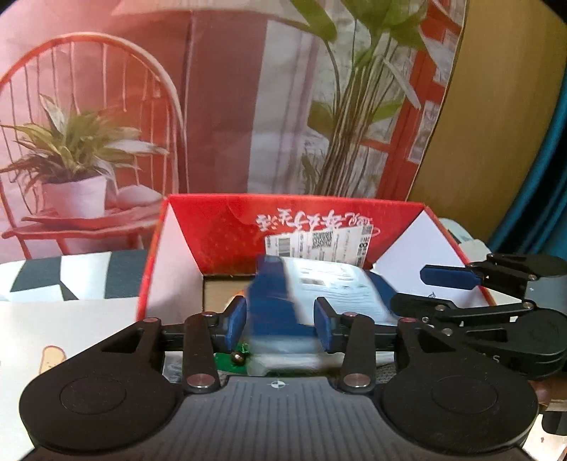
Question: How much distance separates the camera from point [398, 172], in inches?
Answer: 20.9 in

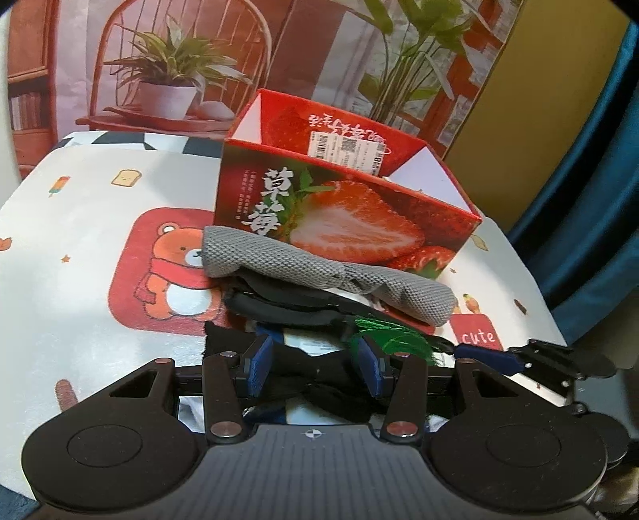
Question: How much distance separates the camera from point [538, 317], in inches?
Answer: 17.7 in

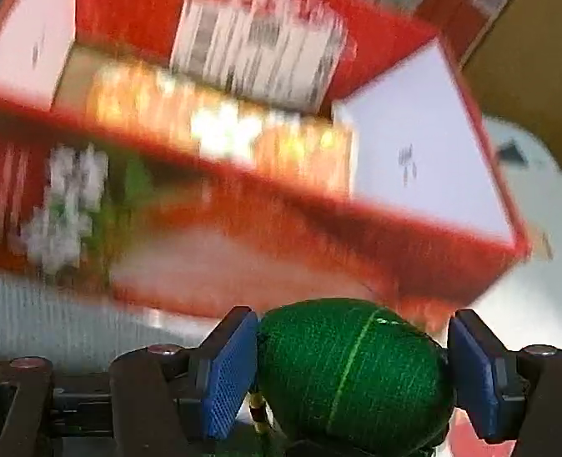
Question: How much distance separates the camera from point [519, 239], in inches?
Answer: 13.0 in

